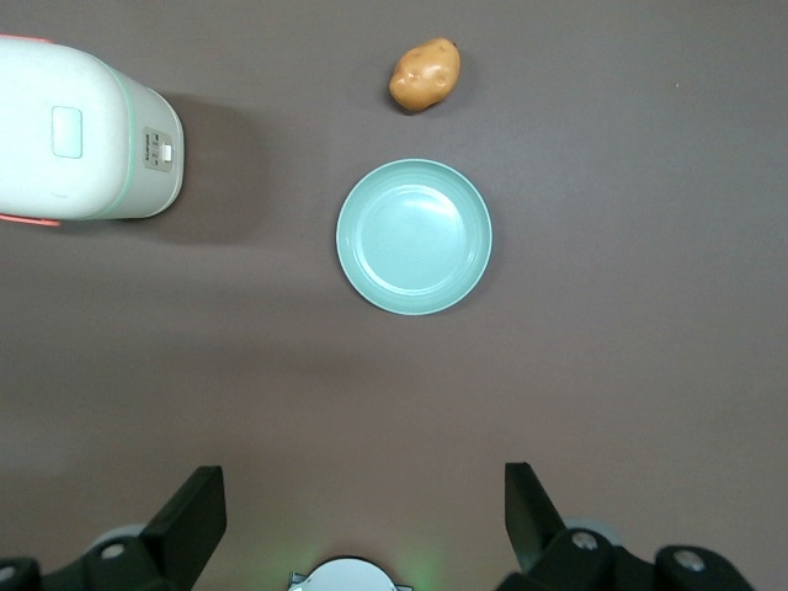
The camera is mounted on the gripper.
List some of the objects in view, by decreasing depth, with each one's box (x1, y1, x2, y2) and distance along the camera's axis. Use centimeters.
1. turquoise plate: [336, 159, 492, 315]; 62.1 cm
2. brown potato: [389, 37, 460, 112]; 54.7 cm
3. white rice cooker: [0, 36, 183, 225]; 43.6 cm

